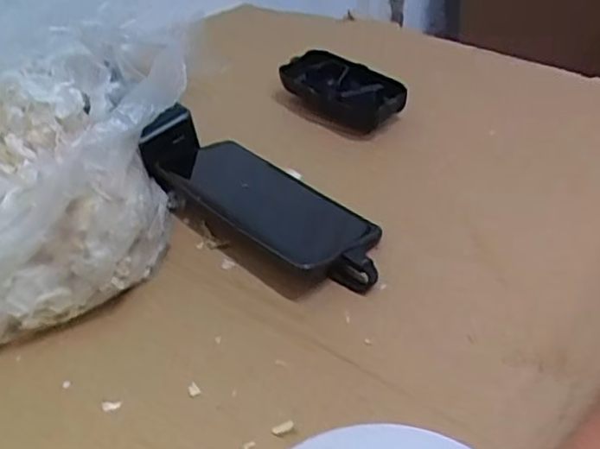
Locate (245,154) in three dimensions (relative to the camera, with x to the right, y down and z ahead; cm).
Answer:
(-4.2, -5.3, 48.0)

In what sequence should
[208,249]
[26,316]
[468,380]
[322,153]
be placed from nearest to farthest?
[468,380], [26,316], [208,249], [322,153]

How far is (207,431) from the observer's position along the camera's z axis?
33.2cm

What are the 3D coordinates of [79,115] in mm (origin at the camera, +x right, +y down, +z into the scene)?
(-156, -77, 447)

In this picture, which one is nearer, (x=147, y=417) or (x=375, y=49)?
(x=147, y=417)

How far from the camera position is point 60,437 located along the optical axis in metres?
0.339

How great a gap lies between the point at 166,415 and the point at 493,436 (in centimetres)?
17.1

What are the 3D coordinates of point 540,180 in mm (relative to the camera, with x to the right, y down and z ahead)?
(163, -30, 427)

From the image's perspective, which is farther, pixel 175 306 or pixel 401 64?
pixel 401 64

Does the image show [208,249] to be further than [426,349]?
Yes

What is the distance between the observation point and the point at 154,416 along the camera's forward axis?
342mm

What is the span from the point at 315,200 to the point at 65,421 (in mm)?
213

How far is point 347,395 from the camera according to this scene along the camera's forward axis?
1.117ft

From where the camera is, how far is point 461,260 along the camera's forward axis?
1.284ft

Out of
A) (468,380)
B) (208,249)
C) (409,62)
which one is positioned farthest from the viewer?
(409,62)

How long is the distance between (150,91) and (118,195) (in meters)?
0.078

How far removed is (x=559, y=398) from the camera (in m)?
0.327

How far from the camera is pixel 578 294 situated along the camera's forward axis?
0.369 m

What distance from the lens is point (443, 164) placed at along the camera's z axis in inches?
17.79

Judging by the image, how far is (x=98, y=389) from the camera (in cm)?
35.7

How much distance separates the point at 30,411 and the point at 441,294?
244 millimetres

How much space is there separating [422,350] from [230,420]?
0.369ft

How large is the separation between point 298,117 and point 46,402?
0.959 ft
